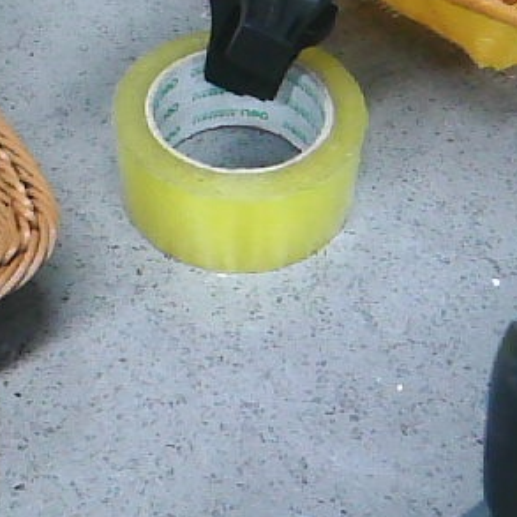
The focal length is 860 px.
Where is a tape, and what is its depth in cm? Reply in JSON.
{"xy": [217, 217], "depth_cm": 35.0}
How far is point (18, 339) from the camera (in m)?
0.349
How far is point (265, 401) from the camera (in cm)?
33.6
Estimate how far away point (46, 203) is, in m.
0.310
